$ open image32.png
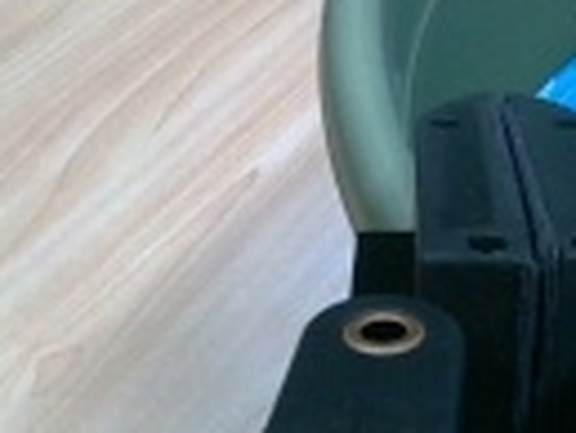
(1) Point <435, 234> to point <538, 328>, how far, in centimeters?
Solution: 1.2 centimeters
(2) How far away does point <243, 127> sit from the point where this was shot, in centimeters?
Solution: 39.2 centimeters
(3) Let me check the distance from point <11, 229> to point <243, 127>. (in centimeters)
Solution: 9.5 centimeters
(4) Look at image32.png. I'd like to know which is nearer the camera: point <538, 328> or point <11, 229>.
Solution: Point <538, 328>
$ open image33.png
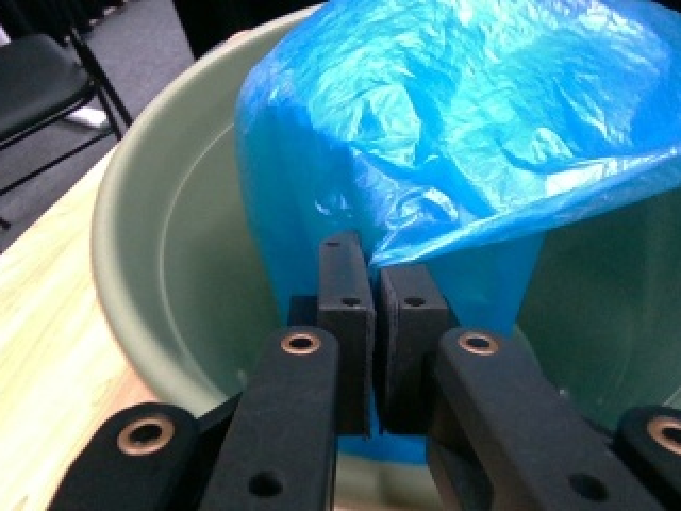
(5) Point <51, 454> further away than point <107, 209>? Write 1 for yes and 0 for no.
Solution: 1
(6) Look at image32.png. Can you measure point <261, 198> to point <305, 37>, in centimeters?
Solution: 8.7 centimeters
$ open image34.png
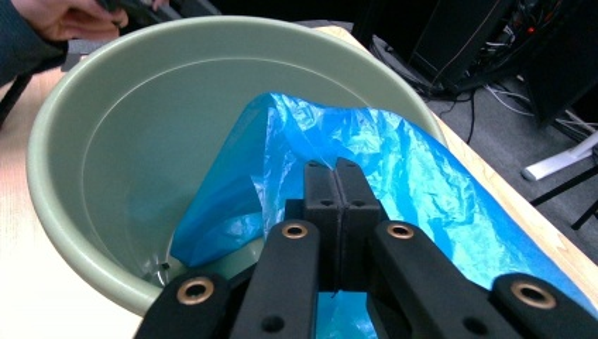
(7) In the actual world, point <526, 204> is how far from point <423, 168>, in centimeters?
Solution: 41.5 centimeters
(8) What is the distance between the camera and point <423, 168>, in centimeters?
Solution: 12.8 centimeters
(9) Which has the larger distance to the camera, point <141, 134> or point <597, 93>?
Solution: Point <597, 93>
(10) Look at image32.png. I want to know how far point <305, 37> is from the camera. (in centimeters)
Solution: 41.8 centimeters
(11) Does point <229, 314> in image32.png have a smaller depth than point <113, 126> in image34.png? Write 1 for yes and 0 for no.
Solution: 0
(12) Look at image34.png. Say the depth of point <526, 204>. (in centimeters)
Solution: 43.6 centimeters
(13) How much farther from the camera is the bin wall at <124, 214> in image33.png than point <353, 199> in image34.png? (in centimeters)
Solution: 6.8 centimeters
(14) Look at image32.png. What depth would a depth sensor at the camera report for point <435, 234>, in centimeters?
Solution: 8.1 centimeters
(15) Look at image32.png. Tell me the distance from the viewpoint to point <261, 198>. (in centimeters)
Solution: 37.0 centimeters
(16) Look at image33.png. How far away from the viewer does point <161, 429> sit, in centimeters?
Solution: 5.8 centimeters
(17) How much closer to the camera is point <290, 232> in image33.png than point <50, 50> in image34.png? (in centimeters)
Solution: 16.2 centimeters
